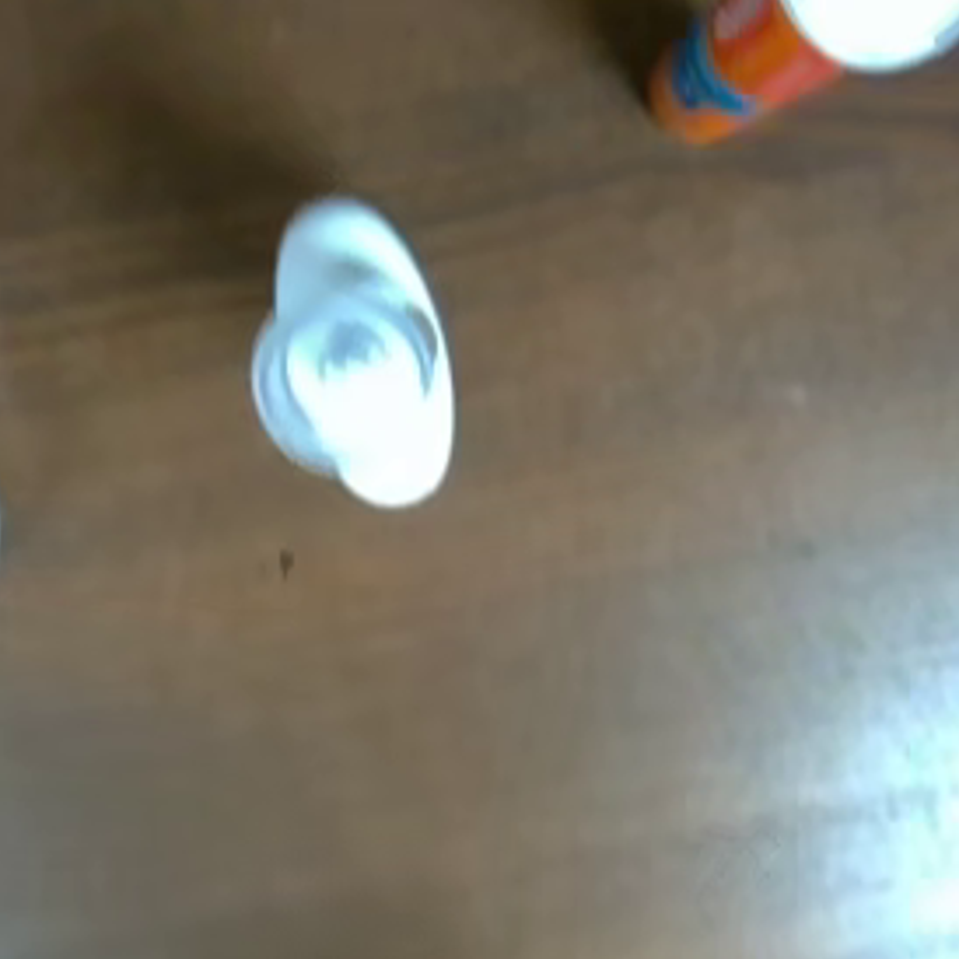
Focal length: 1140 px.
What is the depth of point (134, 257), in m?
0.316
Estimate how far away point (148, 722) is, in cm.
34.8
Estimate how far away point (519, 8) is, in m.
0.302
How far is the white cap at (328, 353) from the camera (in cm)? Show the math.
Real size ≈ 3.2 cm
Edges: (257, 353), (446, 353)
Size in the image = 446 - 257 = 189 px
Depth = focal length × real size / size in the image = 1140 × 3.2 / 189 = 19.3 cm
